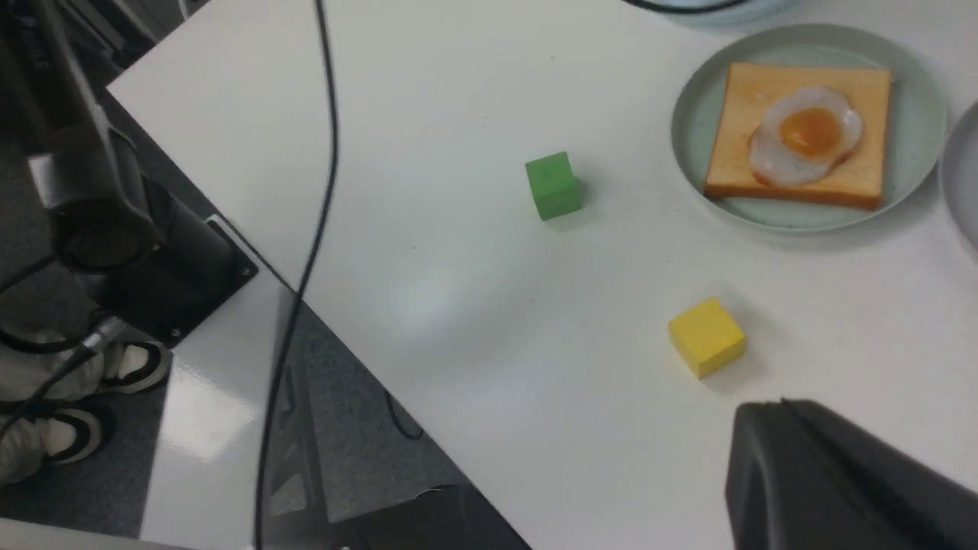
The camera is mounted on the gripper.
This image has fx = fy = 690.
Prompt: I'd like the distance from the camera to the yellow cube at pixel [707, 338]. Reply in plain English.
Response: Seen from the camera, the yellow cube at pixel [707, 338] lies at a depth of 44.9 centimetres.

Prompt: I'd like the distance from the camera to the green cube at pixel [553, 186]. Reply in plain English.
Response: Seen from the camera, the green cube at pixel [553, 186] lies at a depth of 52.9 centimetres.

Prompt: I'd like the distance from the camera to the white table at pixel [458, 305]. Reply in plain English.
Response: Seen from the camera, the white table at pixel [458, 305] lies at a depth of 55.0 centimetres.

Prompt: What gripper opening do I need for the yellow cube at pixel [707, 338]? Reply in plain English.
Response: The width across the yellow cube at pixel [707, 338] works out to 4.3 centimetres.

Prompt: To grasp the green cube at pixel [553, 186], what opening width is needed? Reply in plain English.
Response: The span of the green cube at pixel [553, 186] from edge to edge is 3.7 centimetres.

